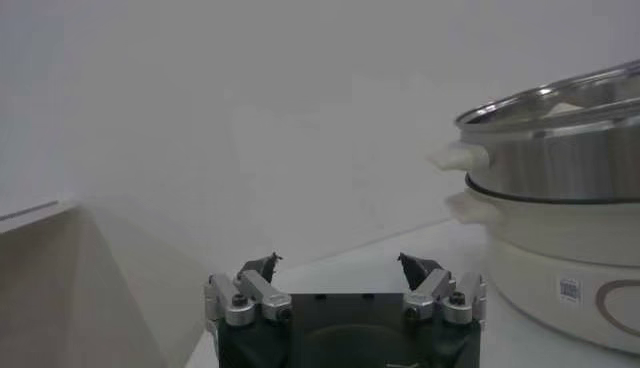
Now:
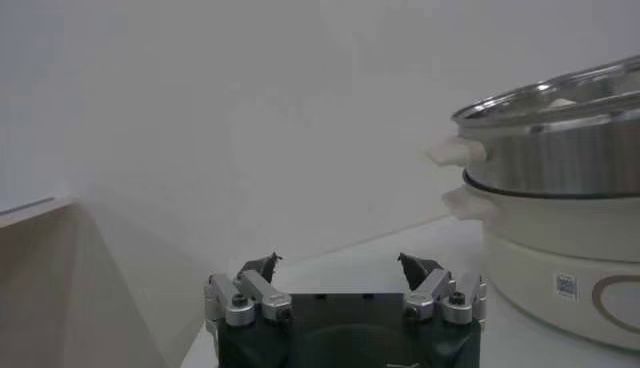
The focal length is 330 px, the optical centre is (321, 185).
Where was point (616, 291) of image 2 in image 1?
[620, 296]
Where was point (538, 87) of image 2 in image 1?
[540, 91]
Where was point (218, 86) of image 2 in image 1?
[220, 90]
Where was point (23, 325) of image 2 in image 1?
[25, 328]
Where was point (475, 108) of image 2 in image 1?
[477, 112]
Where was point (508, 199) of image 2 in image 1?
[511, 203]
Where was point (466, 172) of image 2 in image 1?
[469, 176]
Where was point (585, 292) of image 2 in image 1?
[588, 296]
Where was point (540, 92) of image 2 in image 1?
[541, 96]
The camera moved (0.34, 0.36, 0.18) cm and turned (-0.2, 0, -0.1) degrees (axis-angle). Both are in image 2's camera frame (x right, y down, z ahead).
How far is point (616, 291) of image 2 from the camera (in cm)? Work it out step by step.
Match in image 1: (620, 296)
Lens distortion: small
With the camera's turn undone = (620, 296) rotated by (0.2, 0, 0.1) degrees = (619, 295)
Parallax in y = 295 - 291 = 4 px, too small to triangulate
Depth ~ 26.3 cm
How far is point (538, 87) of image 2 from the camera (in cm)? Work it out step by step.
Match in image 1: (540, 91)
Lens distortion: small
With the camera's turn undone = (540, 91) rotated by (0.2, 0, 0.1) degrees = (540, 90)
Parallax in y = 90 - 87 = 3 px, too small to triangulate
Depth ~ 43.7 cm
